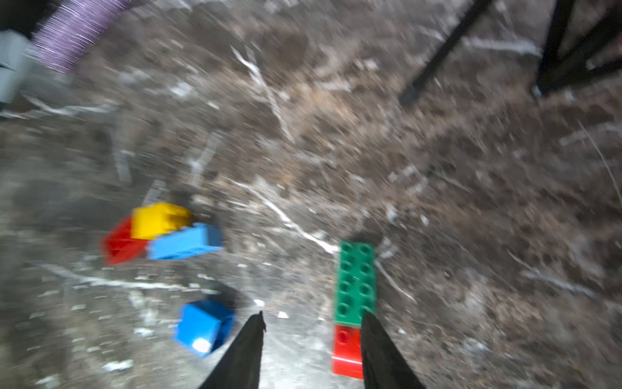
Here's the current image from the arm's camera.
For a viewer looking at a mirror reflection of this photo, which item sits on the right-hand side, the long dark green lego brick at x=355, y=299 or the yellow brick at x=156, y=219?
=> the yellow brick
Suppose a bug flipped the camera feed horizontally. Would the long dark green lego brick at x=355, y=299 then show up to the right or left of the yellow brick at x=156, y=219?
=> left
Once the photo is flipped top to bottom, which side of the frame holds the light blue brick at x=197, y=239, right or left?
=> left
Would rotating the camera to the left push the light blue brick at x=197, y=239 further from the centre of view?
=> no
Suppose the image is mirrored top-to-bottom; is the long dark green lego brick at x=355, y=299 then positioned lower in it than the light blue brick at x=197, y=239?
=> no
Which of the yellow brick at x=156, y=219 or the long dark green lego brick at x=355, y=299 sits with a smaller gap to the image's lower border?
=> the long dark green lego brick
